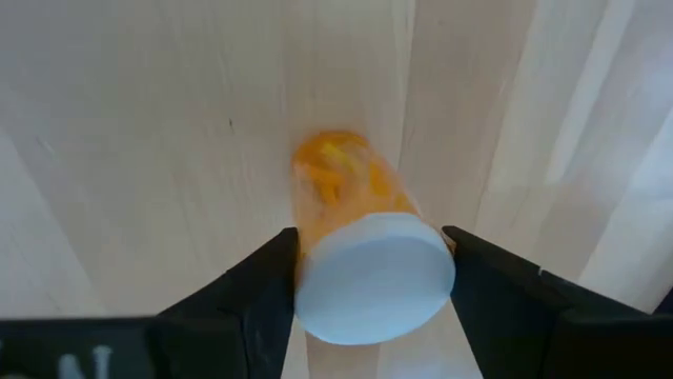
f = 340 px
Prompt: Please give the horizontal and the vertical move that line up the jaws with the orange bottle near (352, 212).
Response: 0.01 m left; 0.02 m up

